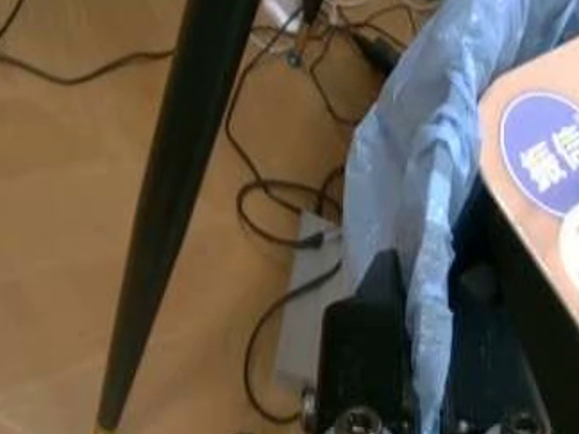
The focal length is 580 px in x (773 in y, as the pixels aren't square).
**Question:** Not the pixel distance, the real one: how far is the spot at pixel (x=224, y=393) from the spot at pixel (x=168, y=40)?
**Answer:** 577 mm

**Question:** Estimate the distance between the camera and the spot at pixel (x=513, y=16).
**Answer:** 123 mm

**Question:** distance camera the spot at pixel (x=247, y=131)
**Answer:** 1129 mm

